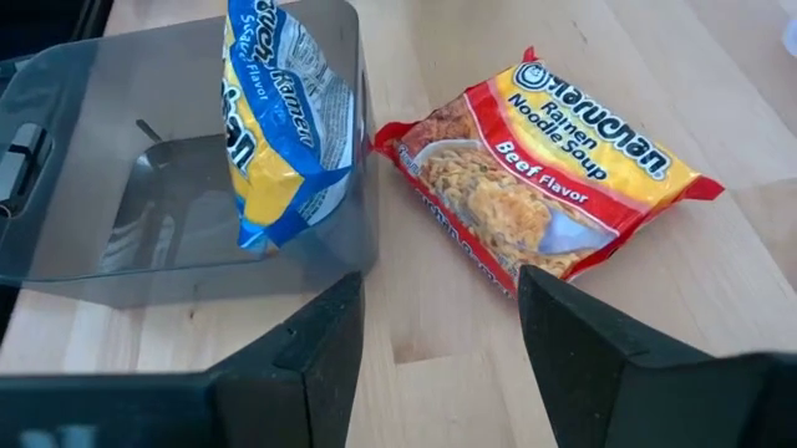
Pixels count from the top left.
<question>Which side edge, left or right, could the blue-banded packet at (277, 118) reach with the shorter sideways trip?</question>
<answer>left</answer>
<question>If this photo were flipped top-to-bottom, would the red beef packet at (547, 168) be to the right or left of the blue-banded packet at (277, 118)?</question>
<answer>right</answer>
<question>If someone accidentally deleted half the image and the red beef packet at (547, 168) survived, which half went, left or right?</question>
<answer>left</answer>
